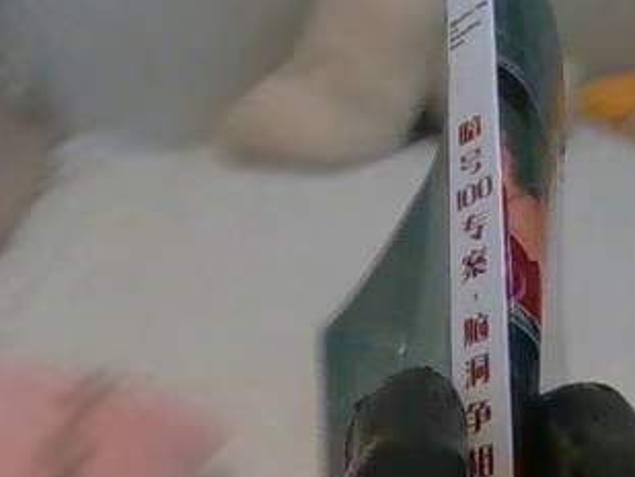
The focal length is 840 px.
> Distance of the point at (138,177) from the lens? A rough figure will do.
40 in.
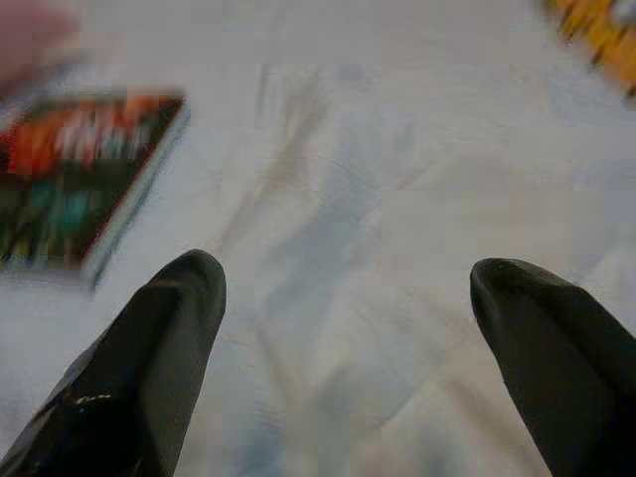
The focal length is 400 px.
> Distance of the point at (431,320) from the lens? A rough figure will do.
8 in.
